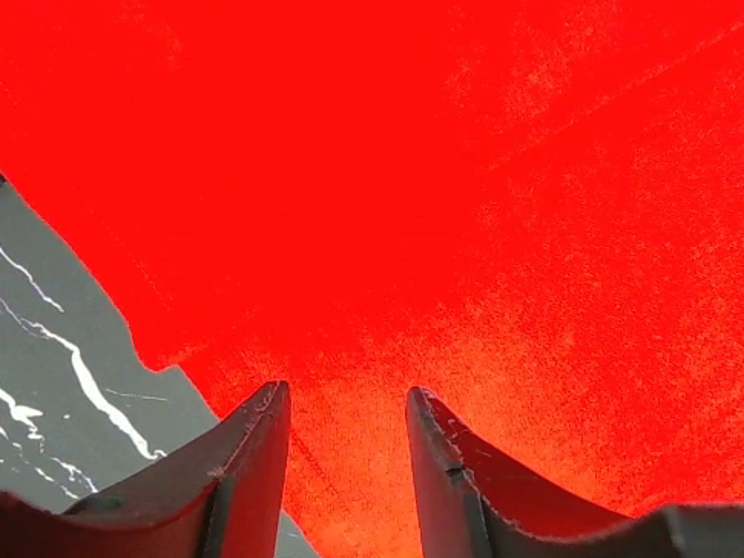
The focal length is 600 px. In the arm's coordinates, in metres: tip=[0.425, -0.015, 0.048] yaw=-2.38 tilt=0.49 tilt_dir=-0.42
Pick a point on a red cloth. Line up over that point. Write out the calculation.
Red cloth: pixel (528, 186)
Going straight down, the gripper lands at: (372, 342)
Gap right in the picture ~ 0.039 m
Gap up in the picture ~ 0.050 m
Picture right, in the arm's axes = (cos(yaw), sin(yaw)) = (cos(-2.38), sin(-2.38)) = (-0.724, -0.690)
Picture up, in the arm's axes = (-sin(yaw), cos(yaw)) = (0.690, -0.724)
Move = gap right * picture right + gap up * picture up = 0.039 * (-0.724, -0.690) + 0.050 * (0.690, -0.724) = (0.006, -0.063) m
Target = tip + move = (0.425, -0.015) + (0.006, -0.063) = (0.431, -0.078) m
Distance to move = sqrt(0.006**2 + (-0.063)**2) = 0.063 m
Lined up to begin with (within 0.02 m)? 0.063 >= 0.02, so no
